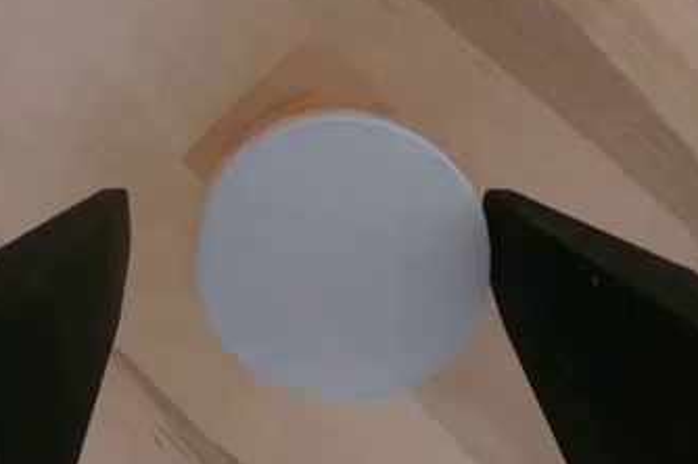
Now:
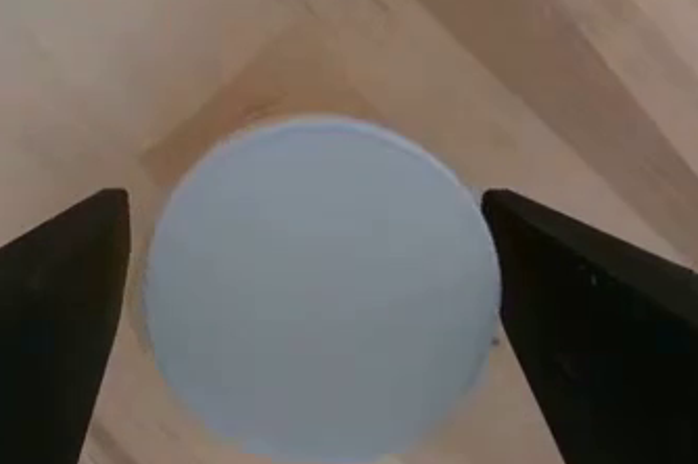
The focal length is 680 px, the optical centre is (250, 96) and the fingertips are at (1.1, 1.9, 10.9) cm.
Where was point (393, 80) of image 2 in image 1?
[406, 74]
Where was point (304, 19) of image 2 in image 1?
[321, 21]
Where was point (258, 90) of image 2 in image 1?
[283, 88]
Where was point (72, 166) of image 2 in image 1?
[117, 162]
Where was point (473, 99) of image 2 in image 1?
[480, 88]
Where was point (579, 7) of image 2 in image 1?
[575, 4]
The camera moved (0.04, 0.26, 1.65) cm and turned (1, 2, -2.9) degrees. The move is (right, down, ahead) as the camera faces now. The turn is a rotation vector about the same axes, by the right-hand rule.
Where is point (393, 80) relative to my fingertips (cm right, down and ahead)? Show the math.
Same point in image 1: (406, 74)
Lens distortion: small
Corrected for the turn = (406, 74) rotated by (-1, -2, 2.9) degrees = (382, 93)
Shift in y = 93 - 80 = 13 px
Pixels from centre = 93 - 96 = -3 px
Depth = (focal length · move down - pixels from centre · move ahead) / shift = (680 · 0.26 - (-3) · 1.65) / 13 = (176.8 - (-4.95)) / 13 = 181.75 / 13 = 14.0 cm
Right of the camera = (x - centre x) · depth / focal length = (393 - 250) · 14.0 / 680 = 2.9 cm
Down from the camera = (y - centre y) · depth / focal length = (80 - 96) · 14.0 / 680 = -0.3 cm
Offset = (right, down, depth) - fingertips = (2.9, -0.3, 14.0) - (1.1, 1.9, 10.9) = (1.8, -2.2, 3.1) cm
Is that point where the fingertips would close? no
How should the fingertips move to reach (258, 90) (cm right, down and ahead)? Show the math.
Same point in image 1: (283, 88)
Lens distortion: small
Corrected for the turn = (283, 88) rotated by (-1, -2, 2.9) degrees = (259, 101)
Shift in y = 101 - 90 = 11 px
Pixels from centre = 101 - 96 = 5 px
Depth = (focal length · move down - pixels from centre · move ahead) / shift = (680 · 0.26 - 5 · 1.65) / 11 = (176.8 - 8.25) / 11 = 168.55 / 11 = 15.3 cm
Right of the camera = (x - centre x) · depth / focal length = (258 - 250) · 15.3 / 680 = 0.2 cm
Down from the camera = (y - centre y) · depth / focal length = (90 - 96) · 15.3 / 680 = -0.1 cm
Offset = (right, down, depth) - fingertips = (0.2, -0.1, 15.3) - (1.1, 1.9, 10.9) = (-0.9, -2.0, 4.4) cm
Is that point where the fingertips would close? no
